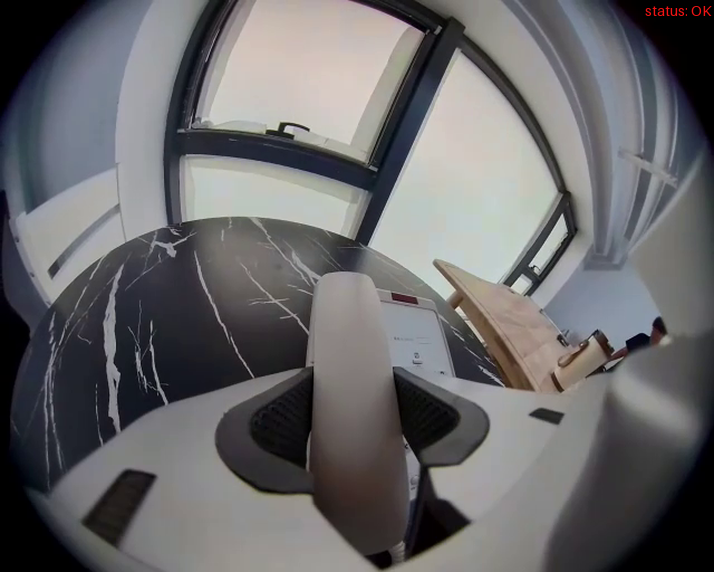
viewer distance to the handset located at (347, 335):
0.096 meters
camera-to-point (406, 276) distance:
0.419 meters
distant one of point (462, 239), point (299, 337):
point (462, 239)
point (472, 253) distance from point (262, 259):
1.343 meters
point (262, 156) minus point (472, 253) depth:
-0.599 meters
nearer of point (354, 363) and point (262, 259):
point (354, 363)
